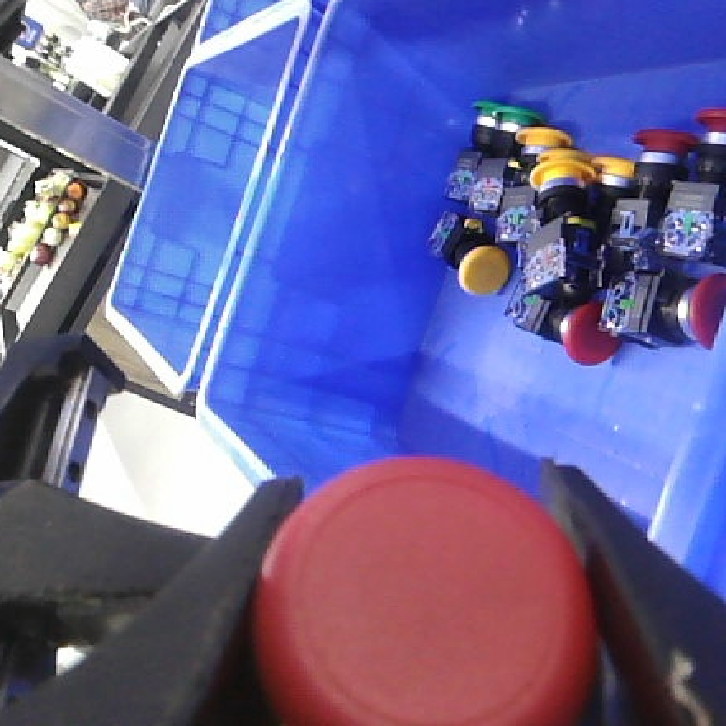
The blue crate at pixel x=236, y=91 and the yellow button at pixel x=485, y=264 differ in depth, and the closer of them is the yellow button.
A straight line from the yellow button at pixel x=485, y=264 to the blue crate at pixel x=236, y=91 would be 52.4 cm long.
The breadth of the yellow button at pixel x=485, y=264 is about 3.6 cm.
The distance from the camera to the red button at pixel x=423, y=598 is 8.2 cm.
